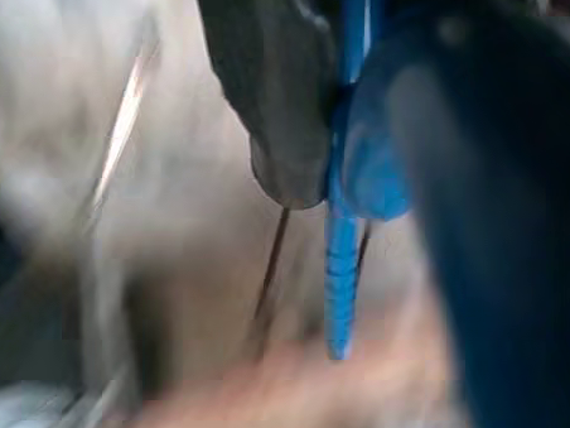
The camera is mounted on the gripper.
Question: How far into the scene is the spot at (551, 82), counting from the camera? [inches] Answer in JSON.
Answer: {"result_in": 2.4}

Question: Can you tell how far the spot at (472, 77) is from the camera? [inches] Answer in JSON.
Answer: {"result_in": 2.4}

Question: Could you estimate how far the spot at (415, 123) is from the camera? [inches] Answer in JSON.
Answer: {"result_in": 2.5}

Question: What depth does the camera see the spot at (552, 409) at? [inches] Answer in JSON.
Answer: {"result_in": 1.9}

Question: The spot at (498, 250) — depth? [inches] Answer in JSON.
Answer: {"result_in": 2.2}

